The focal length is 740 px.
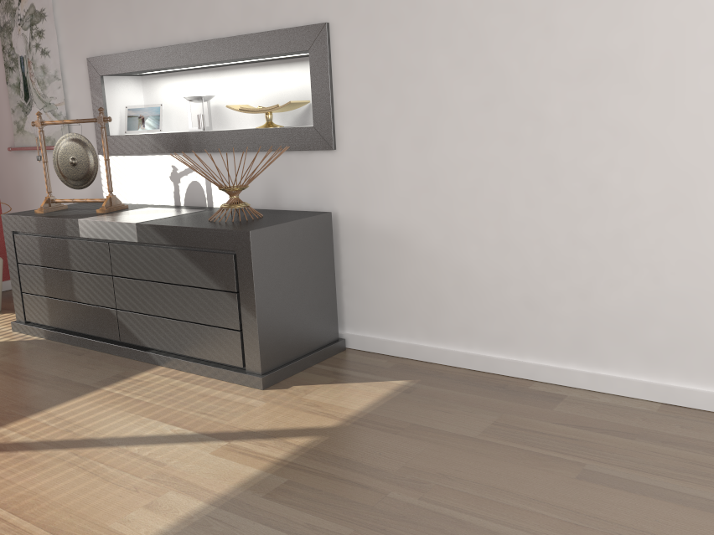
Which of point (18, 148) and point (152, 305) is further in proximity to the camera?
point (18, 148)

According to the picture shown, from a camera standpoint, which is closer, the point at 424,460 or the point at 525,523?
the point at 525,523

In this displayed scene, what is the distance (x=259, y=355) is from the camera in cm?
280

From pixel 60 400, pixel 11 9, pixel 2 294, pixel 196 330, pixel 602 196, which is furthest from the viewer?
pixel 2 294

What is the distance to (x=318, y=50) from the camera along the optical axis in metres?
3.03

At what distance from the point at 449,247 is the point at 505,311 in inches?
12.7

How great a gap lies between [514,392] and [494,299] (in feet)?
1.18

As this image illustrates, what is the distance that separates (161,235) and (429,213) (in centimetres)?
108

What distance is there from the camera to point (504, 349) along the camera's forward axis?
2.84 metres

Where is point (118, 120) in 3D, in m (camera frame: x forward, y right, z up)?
(3.97, -1.29, 0.79)

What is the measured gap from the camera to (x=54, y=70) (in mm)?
4069

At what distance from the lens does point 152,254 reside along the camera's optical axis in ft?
9.99

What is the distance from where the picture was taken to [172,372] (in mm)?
3040

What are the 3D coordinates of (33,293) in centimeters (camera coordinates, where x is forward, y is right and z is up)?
(364, -161, -13)

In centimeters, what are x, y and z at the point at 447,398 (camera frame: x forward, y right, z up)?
(264, 32, -46)

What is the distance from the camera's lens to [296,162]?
323 centimetres

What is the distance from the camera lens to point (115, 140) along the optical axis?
153 inches

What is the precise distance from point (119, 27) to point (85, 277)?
1317 mm

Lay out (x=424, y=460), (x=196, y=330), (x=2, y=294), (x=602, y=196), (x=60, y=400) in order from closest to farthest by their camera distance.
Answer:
(x=424, y=460) < (x=602, y=196) < (x=60, y=400) < (x=196, y=330) < (x=2, y=294)

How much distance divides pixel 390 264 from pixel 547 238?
0.68m

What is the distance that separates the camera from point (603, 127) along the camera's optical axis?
246cm

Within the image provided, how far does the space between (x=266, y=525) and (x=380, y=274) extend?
141 centimetres

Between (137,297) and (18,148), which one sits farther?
(18,148)
